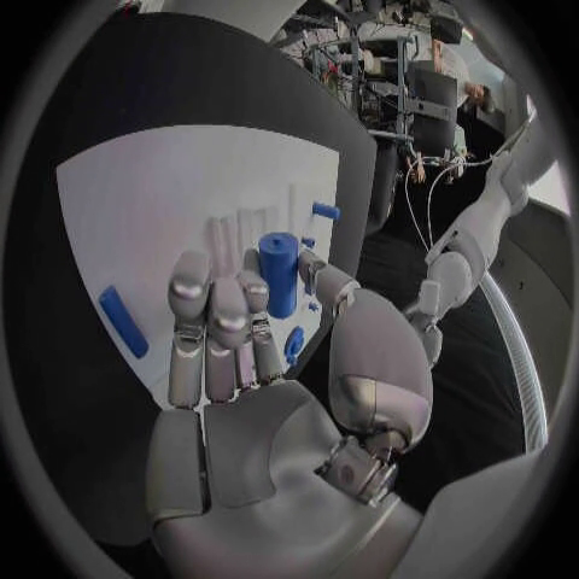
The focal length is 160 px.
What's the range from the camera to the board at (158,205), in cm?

9.2

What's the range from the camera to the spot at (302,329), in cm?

35.5

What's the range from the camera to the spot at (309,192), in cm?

23.2

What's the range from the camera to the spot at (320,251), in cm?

32.4

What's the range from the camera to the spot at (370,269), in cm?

175.4

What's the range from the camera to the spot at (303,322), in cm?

37.3

